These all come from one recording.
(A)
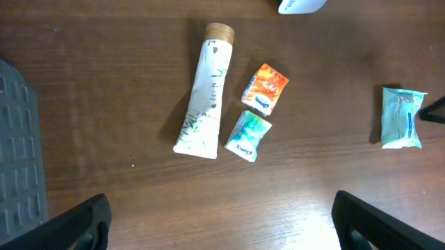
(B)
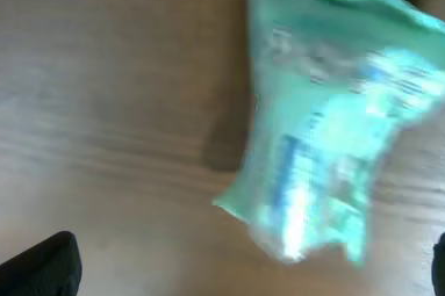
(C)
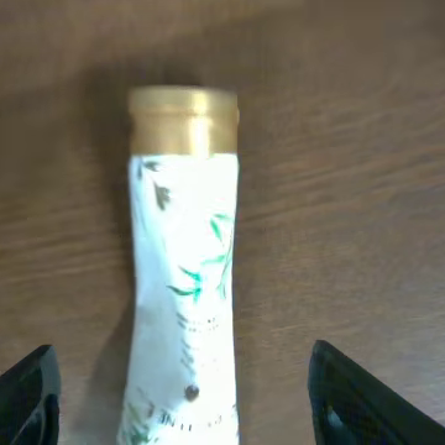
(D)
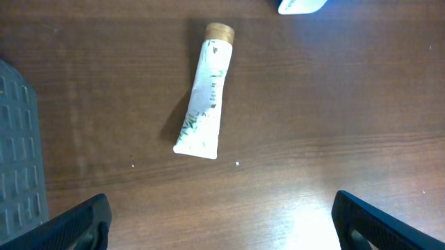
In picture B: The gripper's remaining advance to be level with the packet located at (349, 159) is 0.04 meters.
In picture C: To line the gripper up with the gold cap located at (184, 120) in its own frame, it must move 0.04 meters up.
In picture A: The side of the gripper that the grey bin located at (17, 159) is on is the left.
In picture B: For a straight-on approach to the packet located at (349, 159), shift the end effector 0.03 meters to the right and 0.00 meters up.
